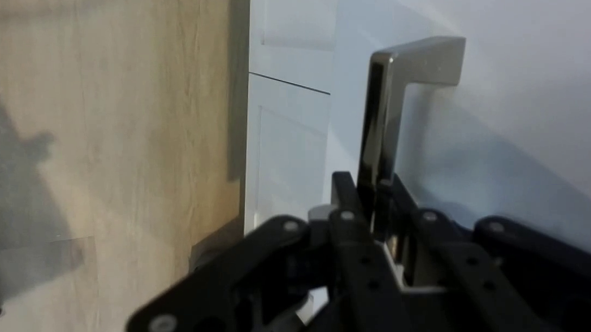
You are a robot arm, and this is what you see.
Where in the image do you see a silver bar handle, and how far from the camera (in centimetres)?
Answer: (x=385, y=105), 14 centimetres
